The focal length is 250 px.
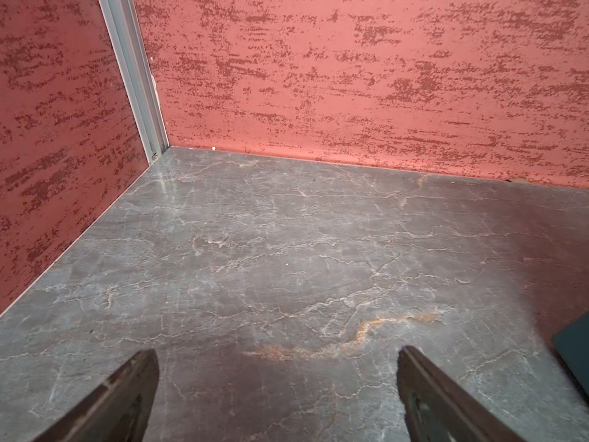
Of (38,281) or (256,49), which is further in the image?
(256,49)

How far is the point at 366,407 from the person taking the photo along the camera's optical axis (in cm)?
17.6

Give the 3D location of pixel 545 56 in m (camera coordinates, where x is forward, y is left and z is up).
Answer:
(0.349, -0.326, 0.201)

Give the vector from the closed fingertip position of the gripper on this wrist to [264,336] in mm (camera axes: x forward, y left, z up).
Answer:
(108, 18, -39)

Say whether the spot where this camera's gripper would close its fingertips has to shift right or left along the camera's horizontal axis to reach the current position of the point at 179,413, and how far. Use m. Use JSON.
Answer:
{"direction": "left", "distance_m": 0.069}

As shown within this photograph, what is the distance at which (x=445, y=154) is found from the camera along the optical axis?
0.439 metres

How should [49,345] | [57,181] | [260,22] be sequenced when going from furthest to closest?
[260,22]
[57,181]
[49,345]

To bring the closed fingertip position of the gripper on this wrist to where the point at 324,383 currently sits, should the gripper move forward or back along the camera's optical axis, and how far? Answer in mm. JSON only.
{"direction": "forward", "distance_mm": 88}

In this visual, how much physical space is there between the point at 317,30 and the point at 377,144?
18.9 cm

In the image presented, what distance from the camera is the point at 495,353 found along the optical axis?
0.701ft

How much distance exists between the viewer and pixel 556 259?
300 mm

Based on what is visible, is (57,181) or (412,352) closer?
(412,352)

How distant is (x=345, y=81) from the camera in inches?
15.00

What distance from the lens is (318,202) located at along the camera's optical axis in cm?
34.0

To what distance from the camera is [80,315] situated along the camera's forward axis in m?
0.198

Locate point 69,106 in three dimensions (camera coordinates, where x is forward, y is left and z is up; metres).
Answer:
(0.285, 0.280, 0.134)

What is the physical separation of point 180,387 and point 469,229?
35.0 cm

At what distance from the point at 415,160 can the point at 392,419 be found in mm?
383

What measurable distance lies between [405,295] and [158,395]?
8.68 inches

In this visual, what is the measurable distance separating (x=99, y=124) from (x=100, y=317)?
0.885 feet

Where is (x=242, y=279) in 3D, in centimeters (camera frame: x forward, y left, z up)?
(24.2, 5.2, -5.3)

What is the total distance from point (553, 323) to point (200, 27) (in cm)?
51.9

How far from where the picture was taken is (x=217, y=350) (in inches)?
7.52

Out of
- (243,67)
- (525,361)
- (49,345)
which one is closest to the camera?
(49,345)

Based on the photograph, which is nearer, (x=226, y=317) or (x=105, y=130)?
(x=226, y=317)

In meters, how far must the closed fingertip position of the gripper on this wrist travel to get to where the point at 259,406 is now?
0.102

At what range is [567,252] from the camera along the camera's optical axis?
0.310 metres
